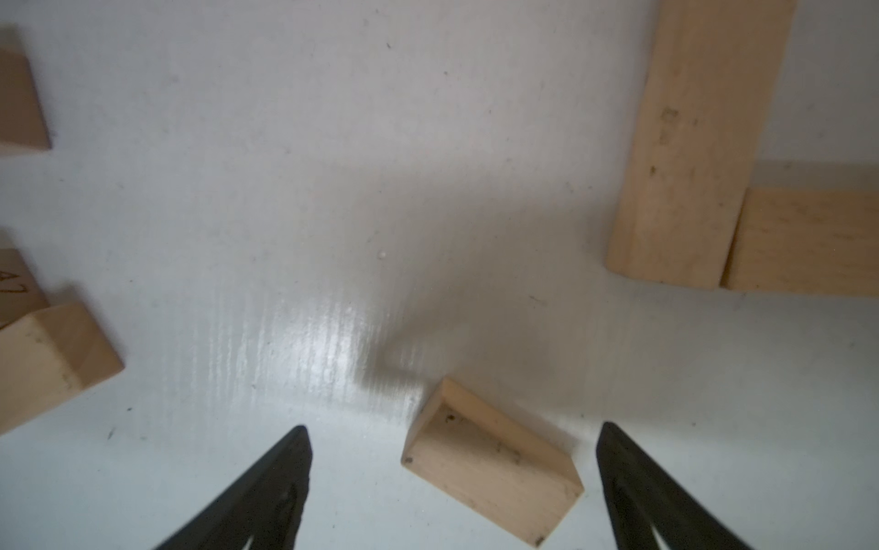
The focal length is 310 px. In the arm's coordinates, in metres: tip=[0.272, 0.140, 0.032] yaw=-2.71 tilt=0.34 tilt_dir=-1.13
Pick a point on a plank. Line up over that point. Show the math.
Plank: pixel (718, 41)
Spot straight below the gripper: (445, 421)
Offset right in the image ~ 0.077 m
Offset up in the image ~ 0.112 m
Image right, in the arm's axes = (cos(yaw), sin(yaw)) = (cos(-2.71), sin(-2.71)) = (-0.908, -0.418)
Image up, in the arm's axes = (-sin(yaw), cos(yaw)) = (0.418, -0.908)
Move = offset right * image right + offset up * image up = 0.077 * (-0.908, -0.418) + 0.112 * (0.418, -0.908) = (-0.023, -0.134) m
New position = tip + move = (0.272, 0.140) + (-0.023, -0.134) = (0.249, 0.006) m
Distance to move = sqrt((-0.023)**2 + (-0.134)**2) = 0.136 m
Already lined up (within 0.02 m)? 0.136 >= 0.02, so no
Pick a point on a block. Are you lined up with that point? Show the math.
Block: pixel (468, 449)
Spot straight below the gripper: (445, 421)
Offset right in the image ~ 0.008 m
Offset up in the image ~ -0.010 m
Image right, in the arm's axes = (cos(yaw), sin(yaw)) = (cos(-2.71), sin(-2.71)) = (-0.908, -0.418)
Image up, in the arm's axes = (-sin(yaw), cos(yaw)) = (0.418, -0.908)
Move = offset right * image right + offset up * image up = 0.008 * (-0.908, -0.418) + (-0.010) * (0.418, -0.908) = (-0.011, 0.006) m
New position = tip + move = (0.272, 0.140) + (-0.011, 0.006) = (0.261, 0.146) m
Distance to move = sqrt((-0.011)**2 + 0.006**2) = 0.013 m
Lined up (within 0.02 m)? 0.013 < 0.02, so yes
